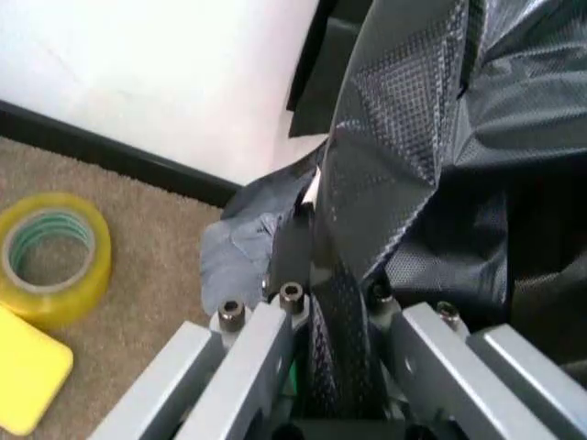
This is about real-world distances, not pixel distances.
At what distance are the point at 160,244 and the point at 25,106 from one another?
0.703 feet

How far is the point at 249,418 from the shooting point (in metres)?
0.065

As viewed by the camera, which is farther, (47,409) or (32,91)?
(32,91)

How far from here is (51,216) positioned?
0.368 metres

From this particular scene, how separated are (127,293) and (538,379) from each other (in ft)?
1.416

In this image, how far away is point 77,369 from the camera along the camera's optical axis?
1.104 ft

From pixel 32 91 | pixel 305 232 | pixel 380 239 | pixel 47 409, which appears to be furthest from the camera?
pixel 32 91

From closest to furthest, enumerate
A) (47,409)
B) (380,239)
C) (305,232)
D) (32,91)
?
(380,239) < (305,232) < (47,409) < (32,91)

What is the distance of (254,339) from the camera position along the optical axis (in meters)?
0.077

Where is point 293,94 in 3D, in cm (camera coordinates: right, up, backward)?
(0.3, 11.8, -36.9)

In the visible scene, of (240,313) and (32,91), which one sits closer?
(240,313)

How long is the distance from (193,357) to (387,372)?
0.059m

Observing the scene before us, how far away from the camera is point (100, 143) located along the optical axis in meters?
0.425

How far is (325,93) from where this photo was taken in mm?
337

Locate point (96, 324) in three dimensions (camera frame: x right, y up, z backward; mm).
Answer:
(-240, -94, -364)

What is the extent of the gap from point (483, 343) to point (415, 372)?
1.8 cm

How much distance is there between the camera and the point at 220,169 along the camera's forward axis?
1.544ft

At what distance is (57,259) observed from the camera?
381 mm

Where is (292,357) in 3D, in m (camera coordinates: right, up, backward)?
(0.000, -0.031, -0.092)

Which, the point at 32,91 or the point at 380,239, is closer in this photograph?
the point at 380,239

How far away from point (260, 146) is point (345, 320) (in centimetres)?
37.5

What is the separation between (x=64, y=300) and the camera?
0.335 m

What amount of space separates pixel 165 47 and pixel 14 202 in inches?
10.18
